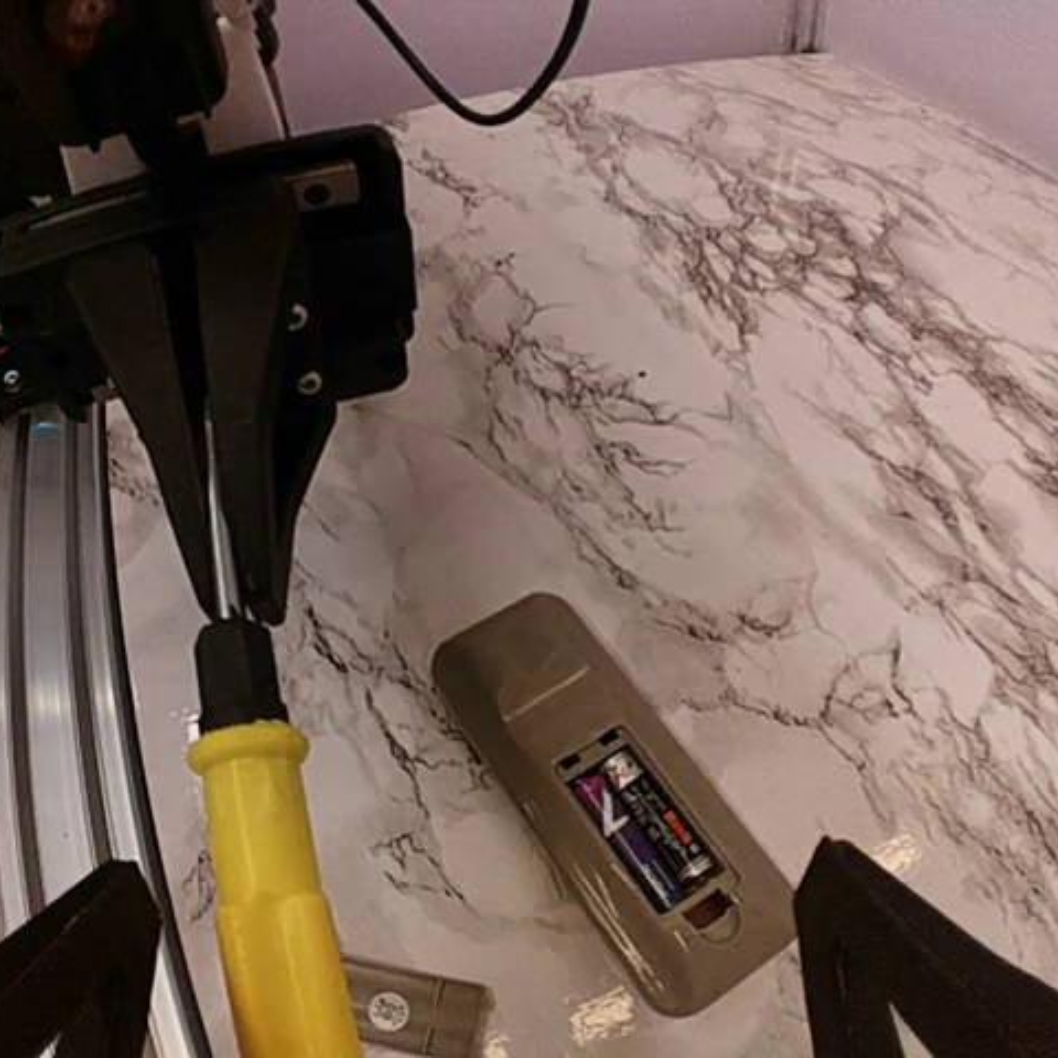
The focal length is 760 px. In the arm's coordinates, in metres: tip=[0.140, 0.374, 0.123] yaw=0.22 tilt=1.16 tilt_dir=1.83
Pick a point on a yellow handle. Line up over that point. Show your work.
Yellow handle: pixel (287, 981)
Going straight down, the gripper lands at: (507, 979)
Gap right in the image ~ -0.024 m
Gap up in the image ~ -0.013 m
Image right, in the arm's axes = (cos(yaw), sin(yaw)) = (cos(0.22), sin(0.22)) = (0.976, 0.218)
Image up, in the arm's axes = (-sin(yaw), cos(yaw)) = (-0.218, 0.976)
Move = gap right * image right + gap up * image up = -0.024 * (0.976, 0.218) + (-0.013) * (-0.218, 0.976) = (-0.021, -0.018) m
New position = tip + move = (0.140, 0.374) + (-0.021, -0.018) = (0.119, 0.356) m
Distance to move = sqrt((-0.021)**2 + (-0.018)**2) = 0.028 m
Already lined up (within 0.02 m)? 0.028 >= 0.02, so no
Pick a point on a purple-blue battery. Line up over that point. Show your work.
Purple-blue battery: pixel (609, 814)
Going straight down, the gripper lands at: (507, 979)
Gap right in the image ~ 0.029 m
Gap up in the image ~ 0.041 m
Image right, in the arm's axes = (cos(yaw), sin(yaw)) = (cos(0.22), sin(0.22)) = (0.976, 0.218)
Image up, in the arm's axes = (-sin(yaw), cos(yaw)) = (-0.218, 0.976)
Move = gap right * image right + gap up * image up = 0.029 * (0.976, 0.218) + 0.041 * (-0.218, 0.976) = (0.019, 0.046) m
New position = tip + move = (0.140, 0.374) + (0.019, 0.046) = (0.159, 0.420) m
Distance to move = sqrt(0.019**2 + 0.046**2) = 0.050 m
Already lined up (within 0.02 m)? 0.050 >= 0.02, so no
